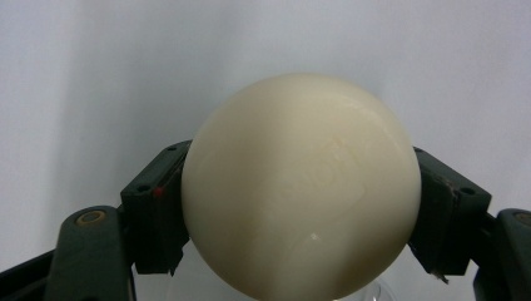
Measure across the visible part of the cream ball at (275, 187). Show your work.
Physical span ≈ 6.5 cm
Edge pixels: (182, 187), (420, 187)
Apparent span = 420 - 182 = 238 px
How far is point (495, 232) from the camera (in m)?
0.063
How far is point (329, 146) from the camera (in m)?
0.066
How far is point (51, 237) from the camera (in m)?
0.141
